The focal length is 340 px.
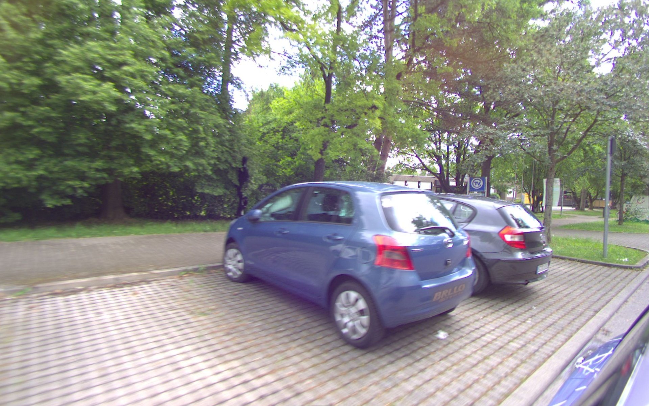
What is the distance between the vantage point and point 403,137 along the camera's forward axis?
1170 centimetres

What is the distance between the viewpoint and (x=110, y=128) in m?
7.93

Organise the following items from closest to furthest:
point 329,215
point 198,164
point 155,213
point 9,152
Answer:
point 329,215 < point 9,152 < point 198,164 < point 155,213

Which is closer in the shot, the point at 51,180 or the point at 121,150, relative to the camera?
the point at 51,180

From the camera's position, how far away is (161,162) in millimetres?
8411

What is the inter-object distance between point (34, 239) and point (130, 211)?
5802 mm

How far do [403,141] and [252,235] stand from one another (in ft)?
28.2

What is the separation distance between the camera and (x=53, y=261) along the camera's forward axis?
5271 mm

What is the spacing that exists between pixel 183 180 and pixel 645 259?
1433 cm

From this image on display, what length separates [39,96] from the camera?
23.9 ft

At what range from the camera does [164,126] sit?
329 inches

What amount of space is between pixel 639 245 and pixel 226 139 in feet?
44.4

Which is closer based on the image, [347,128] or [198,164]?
[198,164]

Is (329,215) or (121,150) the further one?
(121,150)

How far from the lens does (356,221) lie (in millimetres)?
3216

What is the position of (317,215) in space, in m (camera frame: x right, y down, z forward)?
(-0.04, 0.20, 4.15)

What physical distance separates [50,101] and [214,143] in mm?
4008

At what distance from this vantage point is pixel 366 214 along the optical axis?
127 inches

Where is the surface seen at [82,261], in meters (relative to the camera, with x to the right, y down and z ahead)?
(-3.73, 0.94, 5.27)

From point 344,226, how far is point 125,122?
21.4ft

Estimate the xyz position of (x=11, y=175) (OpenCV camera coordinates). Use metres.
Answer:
(-6.22, -0.45, 6.76)

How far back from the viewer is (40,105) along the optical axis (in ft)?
26.8

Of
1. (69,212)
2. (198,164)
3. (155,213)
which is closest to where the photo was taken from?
(198,164)
